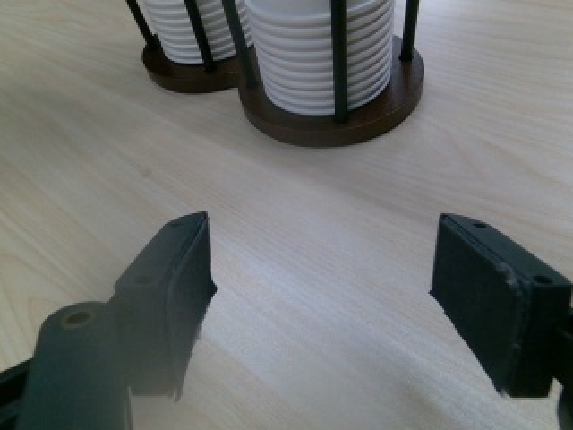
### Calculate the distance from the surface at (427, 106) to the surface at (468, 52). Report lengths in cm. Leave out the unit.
5.9

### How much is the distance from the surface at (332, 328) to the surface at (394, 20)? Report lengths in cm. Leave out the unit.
23.2

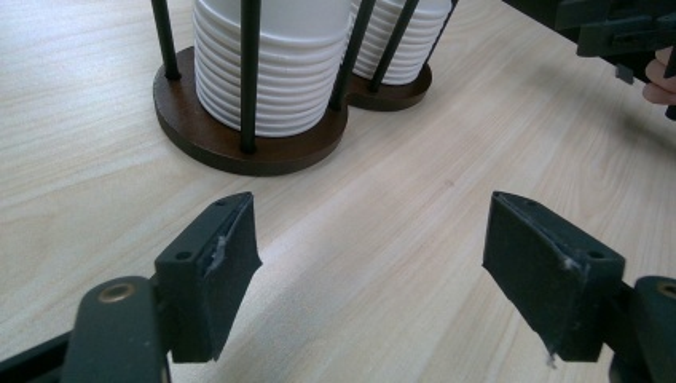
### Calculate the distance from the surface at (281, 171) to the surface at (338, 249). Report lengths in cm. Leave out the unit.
5.0

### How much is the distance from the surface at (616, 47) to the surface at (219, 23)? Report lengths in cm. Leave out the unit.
28.1

